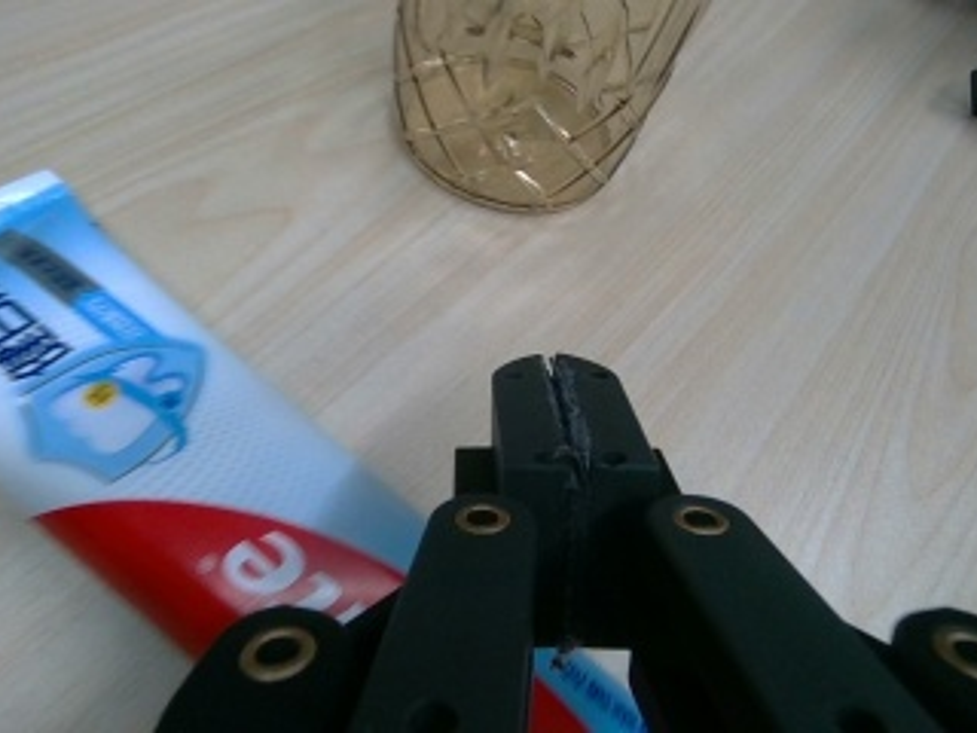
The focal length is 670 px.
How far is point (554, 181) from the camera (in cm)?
17.8
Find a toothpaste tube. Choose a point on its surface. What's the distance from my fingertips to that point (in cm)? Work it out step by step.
Where the fingertips would meet: pixel (548, 410), depth ≈ 11.4 cm
Toothpaste tube: pixel (22, 343), depth ≈ 12.0 cm
Ahead = object depth - fingertip depth = 12.0 - 11.4 = 0.6 cm
Right of the fingertips ≈ -9.5 cm
Down from the fingertips ≈ -1.2 cm
Total distance = √(ahead² + right² + down²) = √(0.6² + (-9.5)² + (-1.2)²) = 9.6 cm
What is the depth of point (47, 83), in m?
0.177
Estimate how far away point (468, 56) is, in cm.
15.6
